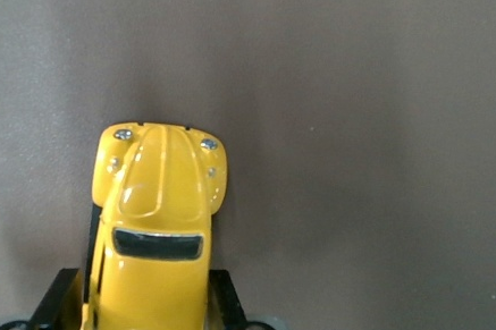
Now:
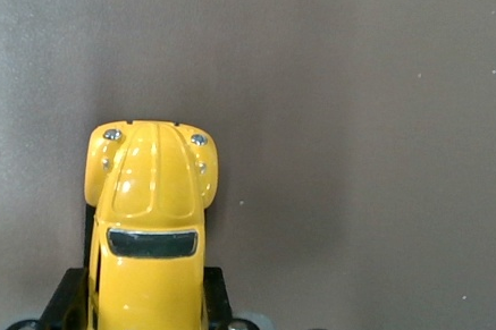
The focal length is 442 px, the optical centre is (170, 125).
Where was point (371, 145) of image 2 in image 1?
out of view
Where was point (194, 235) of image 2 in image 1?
moved
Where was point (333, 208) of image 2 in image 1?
out of view
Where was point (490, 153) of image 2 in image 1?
out of view
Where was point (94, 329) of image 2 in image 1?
moved
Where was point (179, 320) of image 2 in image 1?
moved
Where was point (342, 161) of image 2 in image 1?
out of view
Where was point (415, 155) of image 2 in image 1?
out of view
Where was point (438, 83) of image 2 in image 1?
out of view
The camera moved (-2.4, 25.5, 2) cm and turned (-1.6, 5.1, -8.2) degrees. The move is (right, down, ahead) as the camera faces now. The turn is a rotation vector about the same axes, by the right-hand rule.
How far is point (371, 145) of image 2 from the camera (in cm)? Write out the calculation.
In image 1: out of view, so can't triangulate
Estimated depth ≈ 18.9 cm
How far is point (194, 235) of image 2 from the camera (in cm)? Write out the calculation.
In image 1: it moved, so can't triangulate
Estimated depth ≈ 14.2 cm
